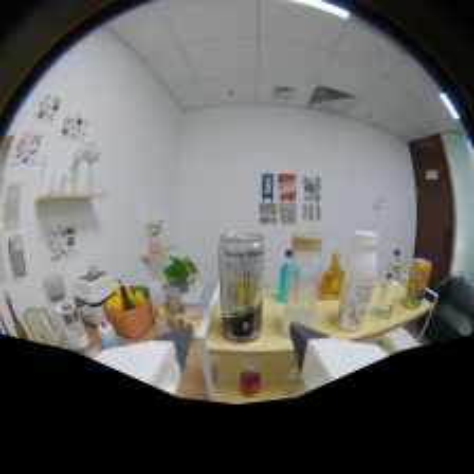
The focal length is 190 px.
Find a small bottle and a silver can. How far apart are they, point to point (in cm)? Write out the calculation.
Small bottle: at (331, 282), depth ~ 32.2 cm
Silver can: at (240, 254), depth ~ 19.7 cm
Offset in the image plane ~ 19.3 cm
Depth offset = 32.2 - 19.7 = 12.5 cm
Straight-line distance = sqrt(offset in the image plane**2 + depth offset**2) = sqrt(19.3**2 + 12.5**2) = 23.0 cm
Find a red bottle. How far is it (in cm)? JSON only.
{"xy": [250, 379], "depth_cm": 25.1}
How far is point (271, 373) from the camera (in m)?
0.321
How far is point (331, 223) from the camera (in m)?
1.959
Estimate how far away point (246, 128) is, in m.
1.868
